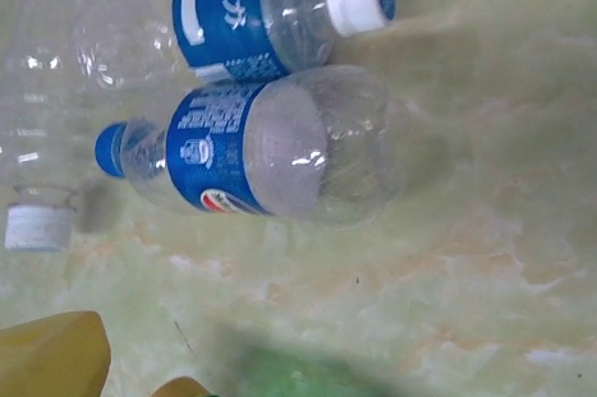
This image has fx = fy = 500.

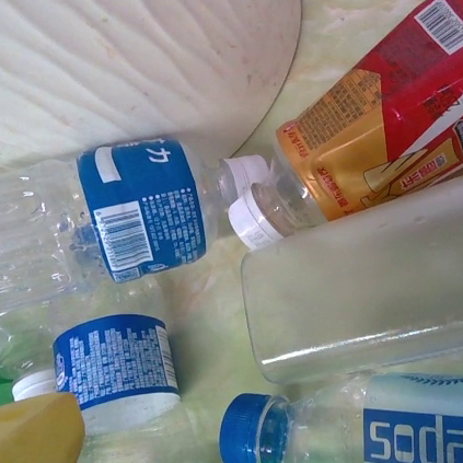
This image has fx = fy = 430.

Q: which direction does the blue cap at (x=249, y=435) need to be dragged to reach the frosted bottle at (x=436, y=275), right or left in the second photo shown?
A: right
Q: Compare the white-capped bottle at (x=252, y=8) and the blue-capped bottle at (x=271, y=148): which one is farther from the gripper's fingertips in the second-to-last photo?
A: the white-capped bottle
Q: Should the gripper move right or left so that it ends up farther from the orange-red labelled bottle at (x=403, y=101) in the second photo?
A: left
